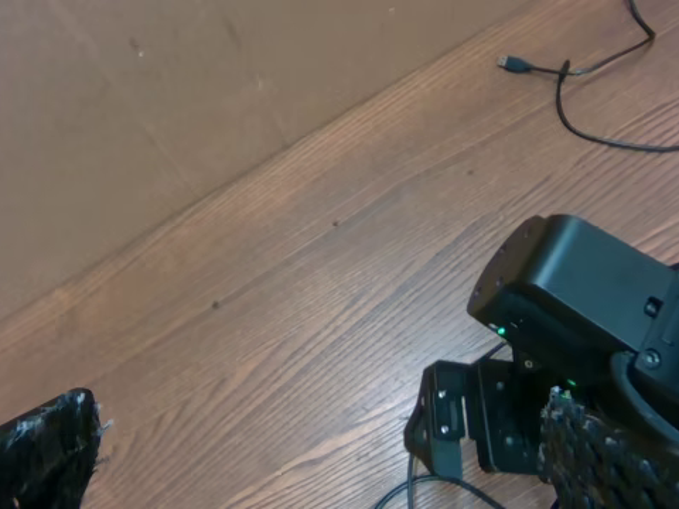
- viewer distance to the spot at pixel <326, 167>: 63.6 cm
- measured depth of the spot at pixel <227, 64>: 53.4 cm
- the spot at pixel <429, 465> depth (from camera): 28.0 cm
- the spot at pixel <613, 113> distance from viewpoint: 57.3 cm
- the spot at pixel <429, 465> / the spot at pixel <613, 113> distance: 50.8 cm
- excess range of the spot at pixel <156, 280> relative to the spot at pixel <444, 314>: 10.8 cm
- straight-line distance the spot at pixel <444, 314> to the spot at pixel <207, 451>: 29.8 cm
- the spot at pixel <207, 451> depth estimate: 49.3 cm
